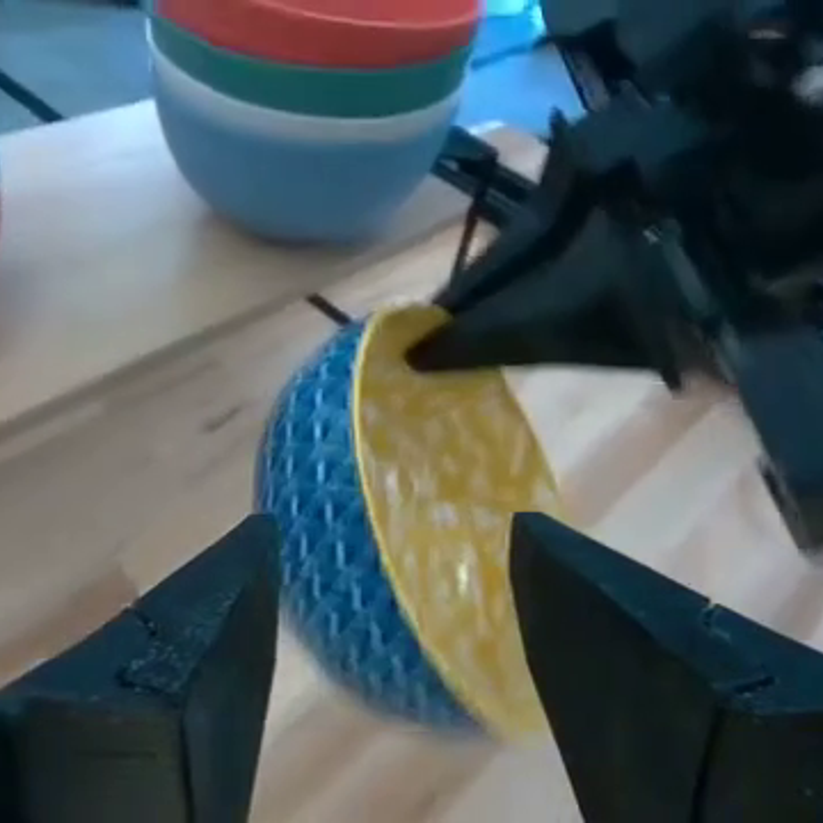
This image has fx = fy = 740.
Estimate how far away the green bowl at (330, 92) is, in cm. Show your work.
Physical size ≈ 12.2 cm
Edge pixels: (173, 60), (455, 87)
Size in the image = √((455 − 173)² + (87 − 60)²) = 283 px
Depth = focal length × physical size ÷ size in the image = 740 × 12.2 ÷ 283 = 31.9 cm
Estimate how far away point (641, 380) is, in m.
0.60
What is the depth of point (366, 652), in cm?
16.4
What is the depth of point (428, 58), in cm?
30.1
